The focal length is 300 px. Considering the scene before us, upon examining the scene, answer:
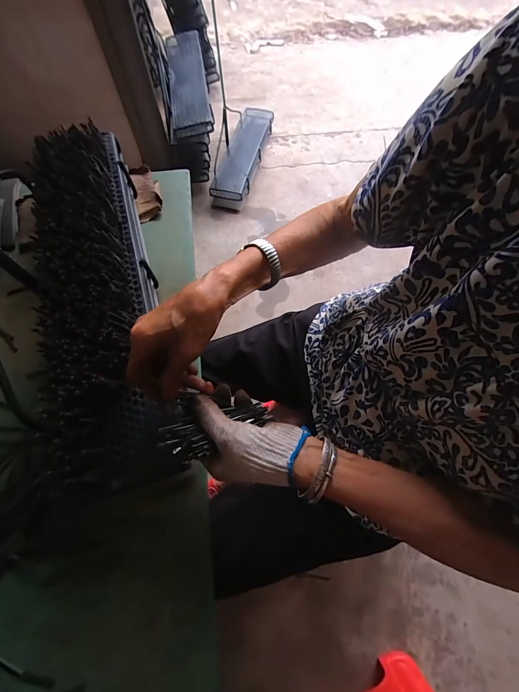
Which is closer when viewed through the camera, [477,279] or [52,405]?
[477,279]

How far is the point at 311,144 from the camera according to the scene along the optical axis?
5.259 ft

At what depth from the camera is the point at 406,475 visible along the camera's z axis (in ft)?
0.98

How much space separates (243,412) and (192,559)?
0.20 m

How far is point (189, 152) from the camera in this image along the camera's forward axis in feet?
4.37

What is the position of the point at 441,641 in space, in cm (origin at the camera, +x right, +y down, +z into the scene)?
(46.9, 76.1, 78.5)

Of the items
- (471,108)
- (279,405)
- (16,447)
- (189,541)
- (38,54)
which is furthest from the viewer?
(38,54)

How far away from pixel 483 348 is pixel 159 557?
0.41 metres

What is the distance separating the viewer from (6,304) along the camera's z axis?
513 millimetres

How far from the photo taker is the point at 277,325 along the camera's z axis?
561 mm

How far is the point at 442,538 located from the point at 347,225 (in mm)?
338

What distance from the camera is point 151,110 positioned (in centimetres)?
120.8

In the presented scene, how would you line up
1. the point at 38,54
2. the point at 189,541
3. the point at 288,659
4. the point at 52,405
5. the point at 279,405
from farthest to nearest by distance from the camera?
the point at 38,54
the point at 288,659
the point at 279,405
the point at 189,541
the point at 52,405

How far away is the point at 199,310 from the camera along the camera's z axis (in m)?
0.28

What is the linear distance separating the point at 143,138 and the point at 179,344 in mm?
1336

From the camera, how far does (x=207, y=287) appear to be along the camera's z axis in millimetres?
289

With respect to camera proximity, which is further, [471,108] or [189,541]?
[189,541]

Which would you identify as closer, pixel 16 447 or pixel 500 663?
pixel 16 447

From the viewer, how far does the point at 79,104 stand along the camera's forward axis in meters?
1.18

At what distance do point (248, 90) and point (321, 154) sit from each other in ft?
2.95

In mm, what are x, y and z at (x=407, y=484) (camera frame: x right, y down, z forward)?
(140, 130, 288)

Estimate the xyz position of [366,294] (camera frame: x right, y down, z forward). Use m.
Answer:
(0.160, -0.077, 0.455)

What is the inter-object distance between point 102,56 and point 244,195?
0.68 meters
